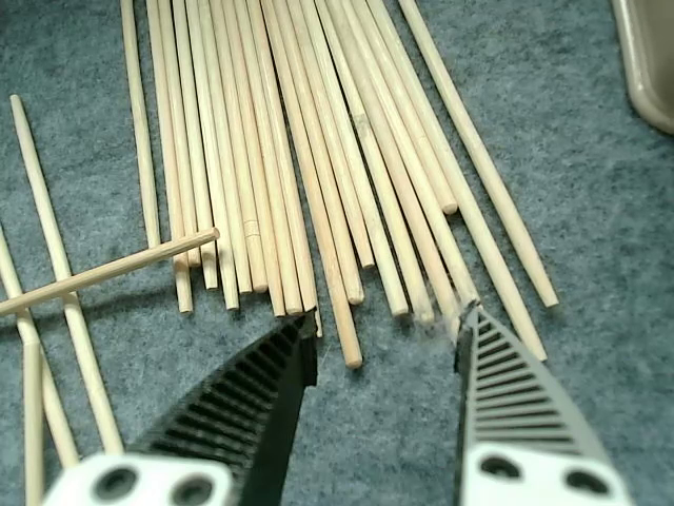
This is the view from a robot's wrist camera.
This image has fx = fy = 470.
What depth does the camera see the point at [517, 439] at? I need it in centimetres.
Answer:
Roughly 8.1 centimetres.
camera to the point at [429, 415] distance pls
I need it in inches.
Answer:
Roughly 5.8 inches.
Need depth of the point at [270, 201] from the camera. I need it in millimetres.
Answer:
About 178 millimetres.
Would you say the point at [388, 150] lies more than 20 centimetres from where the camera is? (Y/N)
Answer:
N
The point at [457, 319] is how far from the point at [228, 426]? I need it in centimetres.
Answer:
Estimated: 8.4 centimetres.
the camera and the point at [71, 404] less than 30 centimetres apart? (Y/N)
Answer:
Y
